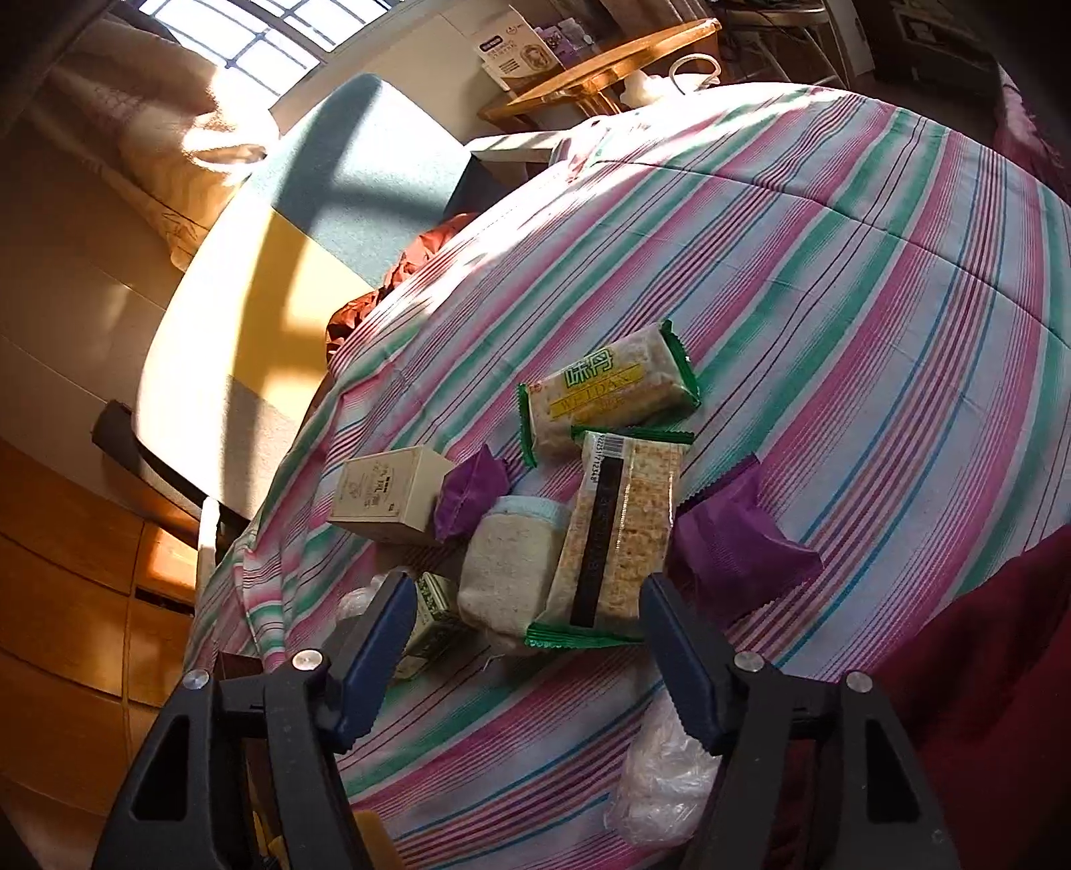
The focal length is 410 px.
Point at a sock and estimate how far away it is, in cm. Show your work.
Position in the image: (509, 576)
Edges: (489, 638), (529, 496)
Size in pixels = sqrt((529 - 489)**2 + (638 - 496)**2) = 148 px
Physical size ~ 7.2 cm
Depth = focal length * physical size / size in pixels = 410 * 7.2 / 148 = 19.9 cm
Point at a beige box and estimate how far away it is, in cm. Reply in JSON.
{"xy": [389, 492], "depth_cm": 24.6}
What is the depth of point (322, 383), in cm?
46.9
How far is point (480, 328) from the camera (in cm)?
34.7
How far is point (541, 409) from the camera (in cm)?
24.4
